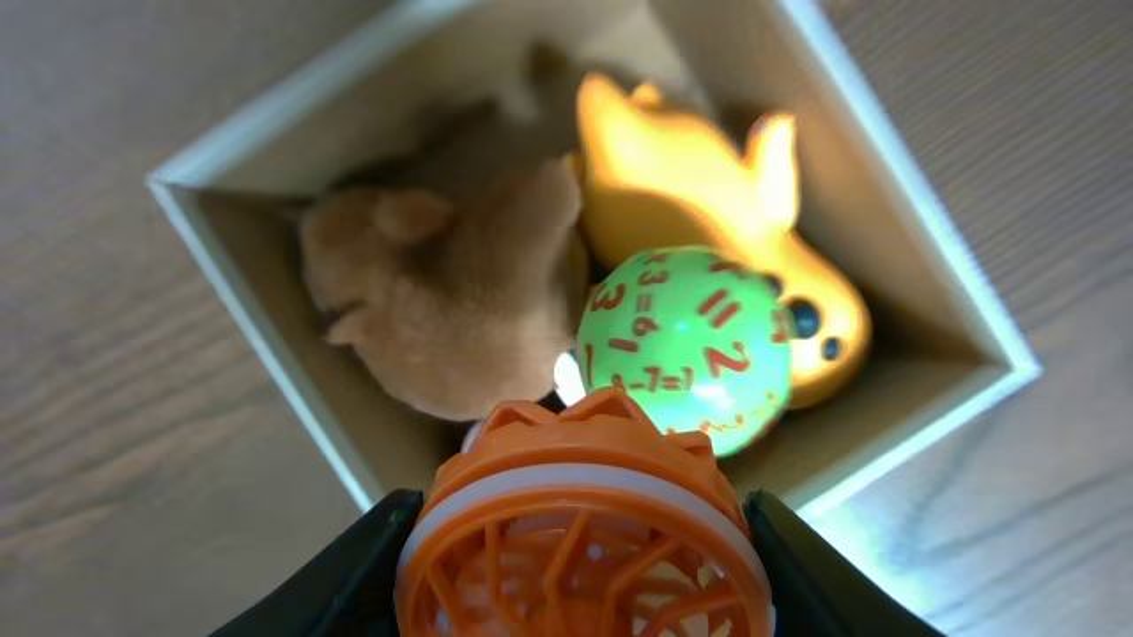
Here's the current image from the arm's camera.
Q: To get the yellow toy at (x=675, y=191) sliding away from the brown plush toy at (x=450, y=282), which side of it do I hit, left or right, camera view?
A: left
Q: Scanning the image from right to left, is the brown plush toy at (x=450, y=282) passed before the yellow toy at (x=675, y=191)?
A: no
